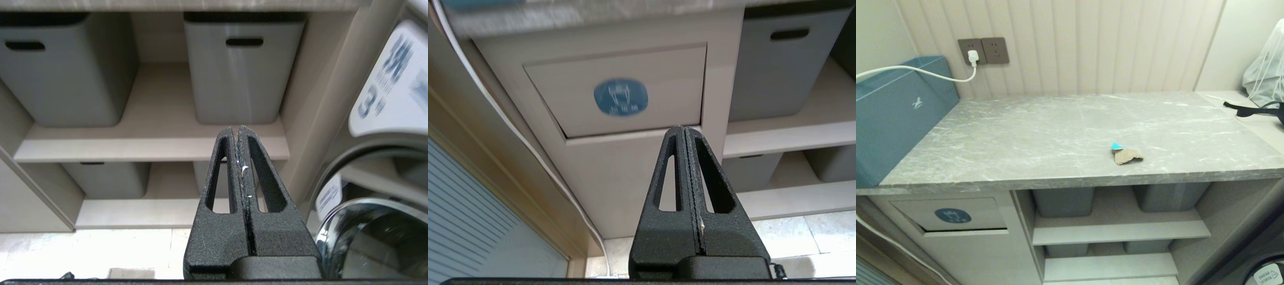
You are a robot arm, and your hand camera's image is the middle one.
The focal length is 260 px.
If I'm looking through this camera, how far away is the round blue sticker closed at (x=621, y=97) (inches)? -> 18.6
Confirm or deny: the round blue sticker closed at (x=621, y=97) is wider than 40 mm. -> Yes
